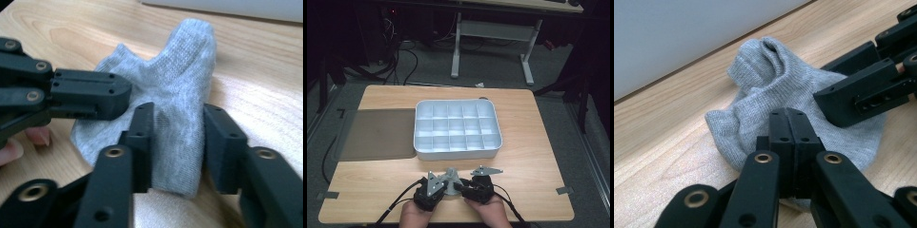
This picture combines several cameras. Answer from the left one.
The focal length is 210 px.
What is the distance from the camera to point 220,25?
0.147 metres

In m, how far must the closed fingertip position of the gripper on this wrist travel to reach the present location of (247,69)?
0.055

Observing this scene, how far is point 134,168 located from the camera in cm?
7.3

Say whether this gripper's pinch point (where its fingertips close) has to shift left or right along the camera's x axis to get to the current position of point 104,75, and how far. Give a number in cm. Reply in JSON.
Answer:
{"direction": "left", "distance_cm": 3.7}

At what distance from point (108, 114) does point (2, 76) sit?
5.9 centimetres

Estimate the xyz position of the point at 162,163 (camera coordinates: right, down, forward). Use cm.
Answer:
(0.5, 2.0, 8.5)

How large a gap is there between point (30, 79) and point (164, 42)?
0.099m

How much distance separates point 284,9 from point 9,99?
6.00 inches

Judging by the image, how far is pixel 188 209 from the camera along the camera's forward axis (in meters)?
0.096

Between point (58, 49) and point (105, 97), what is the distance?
16.0 cm

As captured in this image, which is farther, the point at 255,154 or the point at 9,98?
the point at 9,98

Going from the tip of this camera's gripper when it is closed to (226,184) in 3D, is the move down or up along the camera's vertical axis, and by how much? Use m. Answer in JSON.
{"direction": "down", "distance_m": 0.019}

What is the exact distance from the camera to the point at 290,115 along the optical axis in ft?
0.322

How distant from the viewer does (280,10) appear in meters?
0.117

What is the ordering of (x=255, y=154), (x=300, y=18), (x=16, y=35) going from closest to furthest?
1. (x=255, y=154)
2. (x=300, y=18)
3. (x=16, y=35)

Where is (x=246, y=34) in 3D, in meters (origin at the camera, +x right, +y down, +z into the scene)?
(0.063, -0.053, 0.133)

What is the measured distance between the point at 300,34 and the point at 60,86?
5.38 inches

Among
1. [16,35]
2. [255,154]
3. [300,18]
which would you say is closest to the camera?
[255,154]

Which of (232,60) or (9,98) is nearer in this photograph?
(9,98)

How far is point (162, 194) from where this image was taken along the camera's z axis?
10.4cm

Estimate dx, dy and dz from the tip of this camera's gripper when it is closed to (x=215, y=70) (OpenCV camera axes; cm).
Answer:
(2.7, -3.4, 1.7)

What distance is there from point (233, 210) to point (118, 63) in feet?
0.328

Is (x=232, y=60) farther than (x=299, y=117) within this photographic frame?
Yes

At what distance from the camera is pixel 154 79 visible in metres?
0.107

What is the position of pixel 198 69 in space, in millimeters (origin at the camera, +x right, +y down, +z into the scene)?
(22, -21, 97)

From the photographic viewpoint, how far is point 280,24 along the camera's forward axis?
0.127 meters

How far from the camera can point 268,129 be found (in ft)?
0.325
